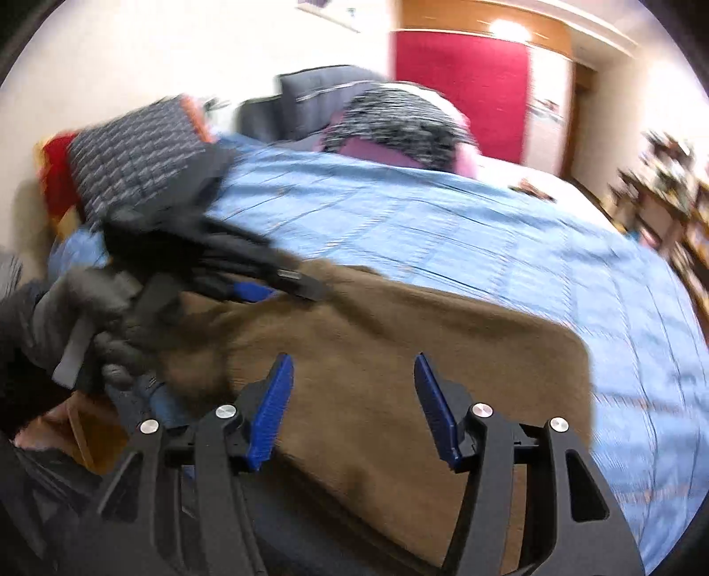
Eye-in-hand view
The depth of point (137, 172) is 54 centimeters.
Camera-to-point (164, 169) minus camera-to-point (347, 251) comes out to 18 centimeters.
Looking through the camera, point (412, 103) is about 114 centimeters away.
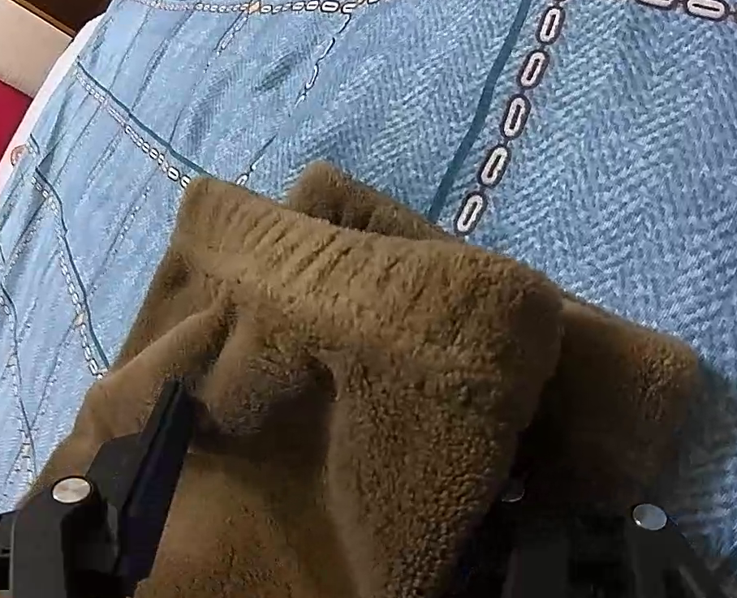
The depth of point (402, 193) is 16 centimeters.
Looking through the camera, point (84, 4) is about 420 centimeters away.
